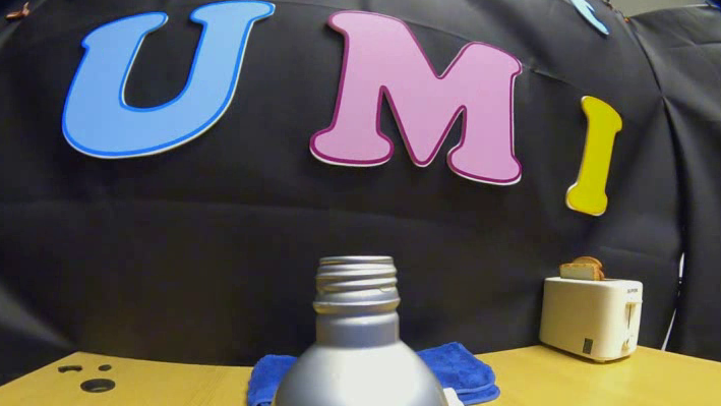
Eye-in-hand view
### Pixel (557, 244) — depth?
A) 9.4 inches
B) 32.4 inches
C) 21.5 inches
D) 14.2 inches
C) 21.5 inches

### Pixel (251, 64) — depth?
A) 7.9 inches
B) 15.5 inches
B) 15.5 inches

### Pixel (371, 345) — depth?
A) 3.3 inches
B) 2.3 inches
A) 3.3 inches

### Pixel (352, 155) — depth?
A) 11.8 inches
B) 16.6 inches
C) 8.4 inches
B) 16.6 inches

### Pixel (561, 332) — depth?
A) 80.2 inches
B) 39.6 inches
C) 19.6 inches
C) 19.6 inches

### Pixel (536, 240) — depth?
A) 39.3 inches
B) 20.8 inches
B) 20.8 inches

